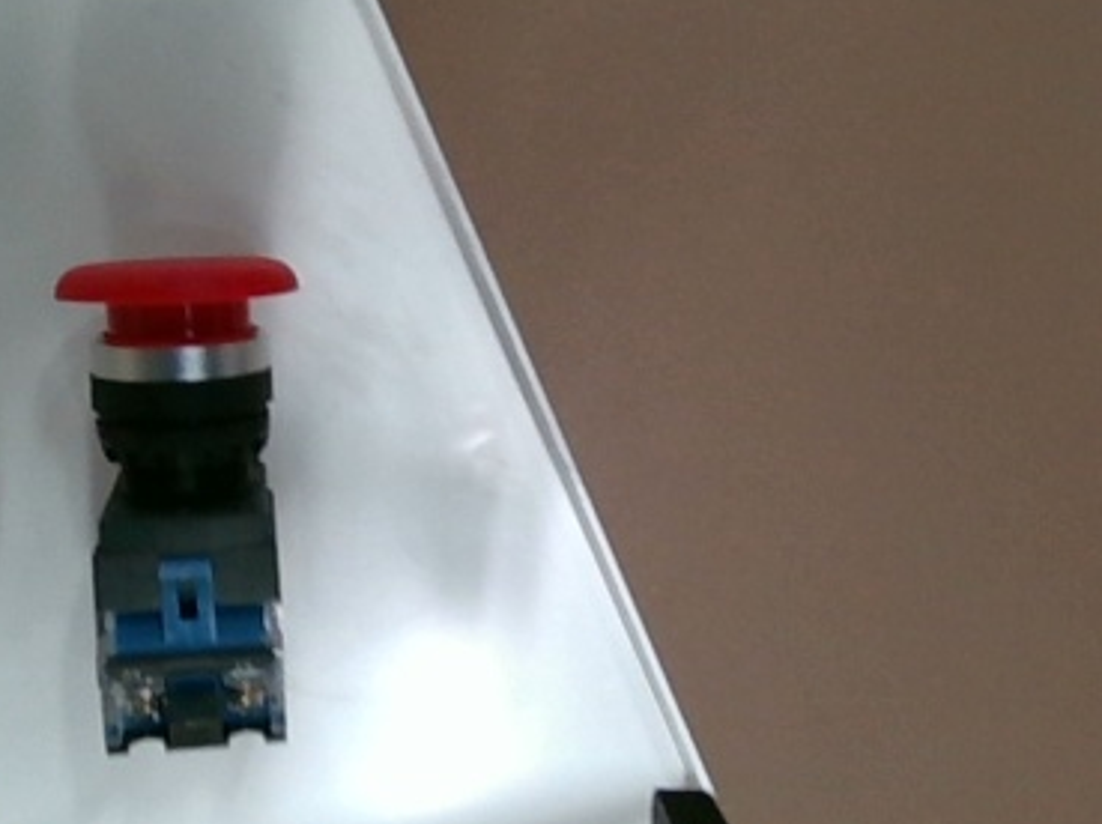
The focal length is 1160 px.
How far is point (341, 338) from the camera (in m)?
0.294
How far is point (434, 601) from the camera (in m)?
0.305
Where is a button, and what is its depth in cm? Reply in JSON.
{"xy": [177, 503], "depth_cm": 18.7}
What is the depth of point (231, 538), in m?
0.184
